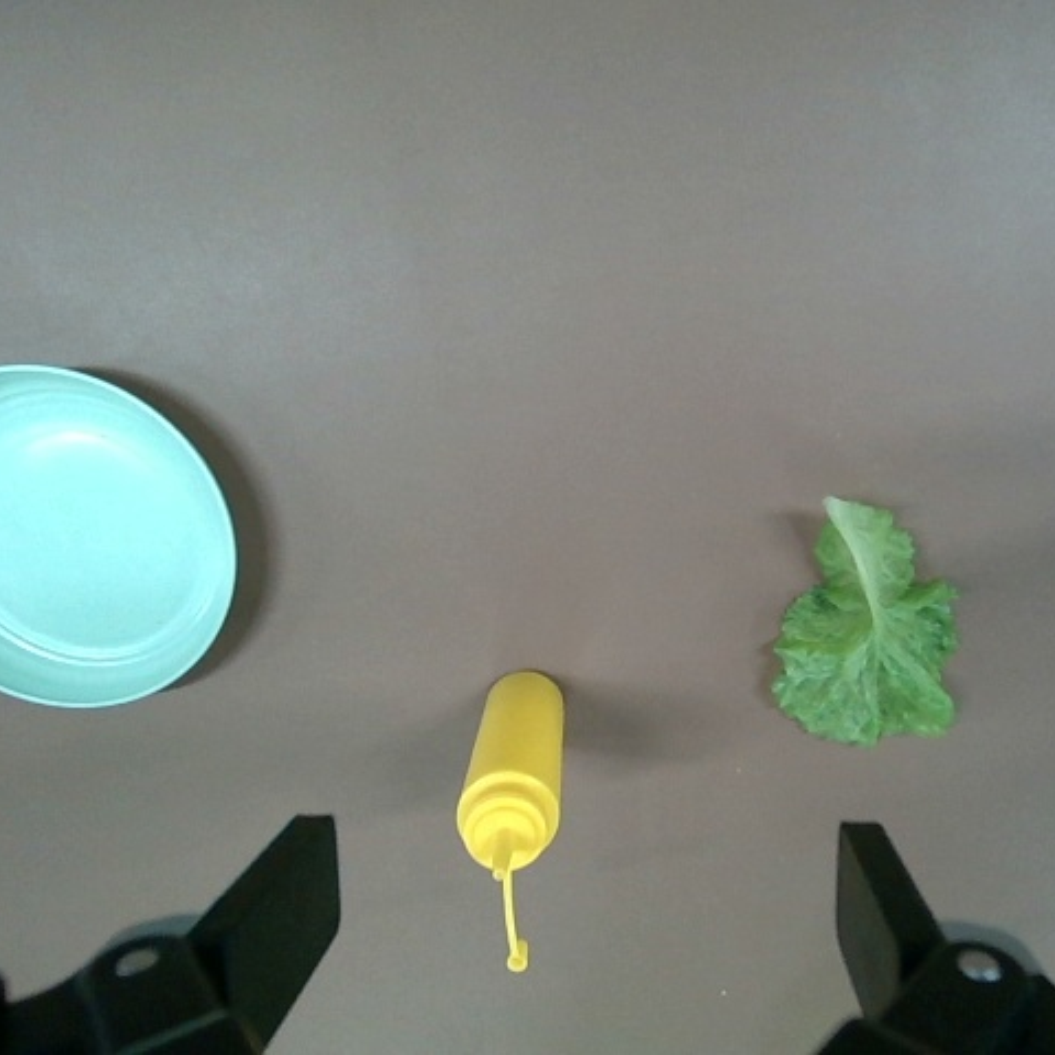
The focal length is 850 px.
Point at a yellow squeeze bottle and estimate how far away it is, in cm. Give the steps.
Position in the image: (506, 814)
Opposite edges: (457, 806), (556, 829)
Apparent size = sqrt((556 - 457)^2 + (829 - 806)^2) = 102 px
Real size: about 4.7 cm
Depth = focal length * real size / apparent size = 850 * 4.7 / 102 = 39.2 cm
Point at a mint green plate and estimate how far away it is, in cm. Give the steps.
Position in the image: (86, 522)
Opposite edges: (90, 376), (90, 706)
Apparent size = 706 - 376 = 330 px
Real size: about 19.4 cm
Depth = focal length * real size / apparent size = 850 * 19.4 / 330 = 50.0 cm
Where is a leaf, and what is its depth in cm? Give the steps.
Position in the image: (862, 647)
Opposite edges: (783, 619), (952, 624)
Apparent size = sqrt((952 - 783)^2 + (624 - 619)^2) = 169 px
Real size: about 10.4 cm
Depth = focal length * real size / apparent size = 850 * 10.4 / 169 = 52.3 cm
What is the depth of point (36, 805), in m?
0.539
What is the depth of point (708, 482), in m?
0.499
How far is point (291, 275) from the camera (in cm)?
46.6
